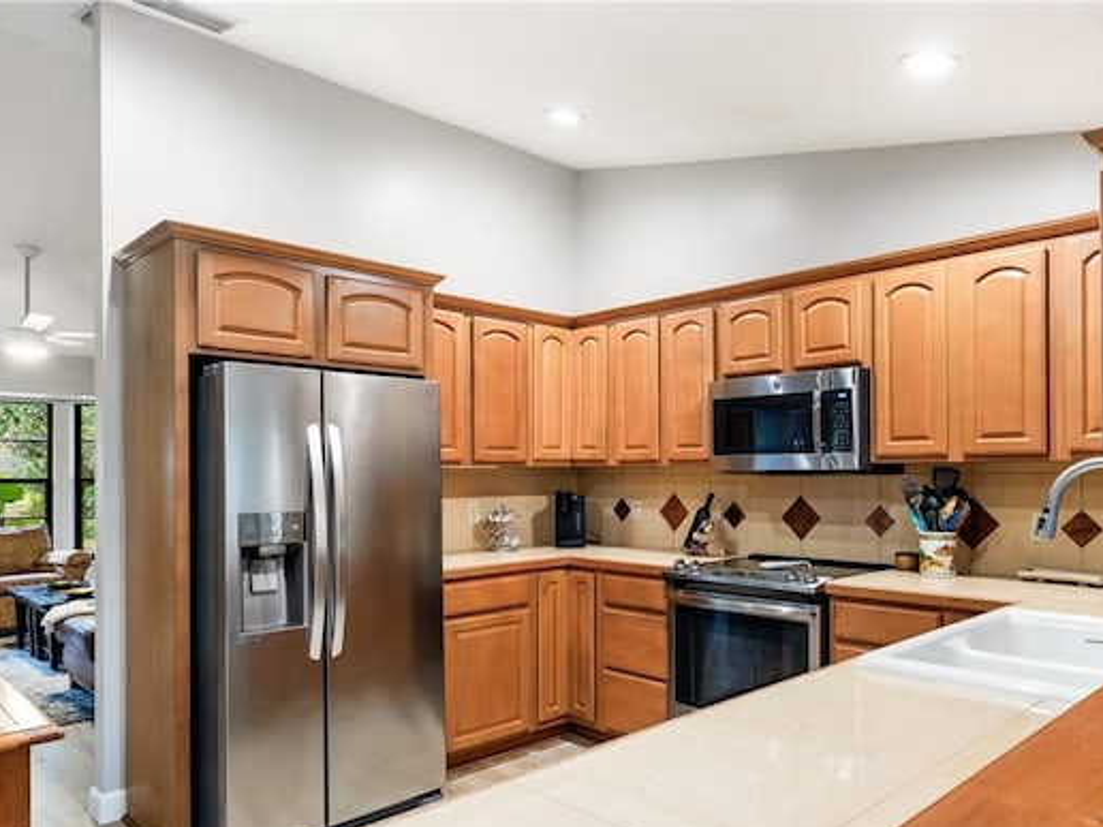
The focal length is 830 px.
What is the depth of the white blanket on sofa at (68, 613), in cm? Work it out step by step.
Edge pixels: (41, 624), (95, 600)
True size ≈ 38.3 cm
Apparent size = √((95 - 41)² + (624 - 600)²) = 59 px
Depth = focal length · true size / apparent size = 830 · 38.3 / 59 = 538.8 cm
